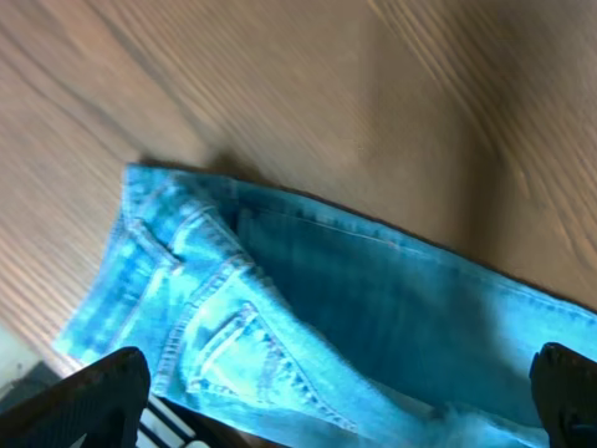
Estimate how much forward motion is left before the fingertips come level with the jeans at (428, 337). Roughly is fine.
Answer:
Around 24 centimeters.
If I wanted my jaws lined up with the jeans, how far would I slide sideways? Roughly is fine.
Answer:
Right by 9 centimeters.
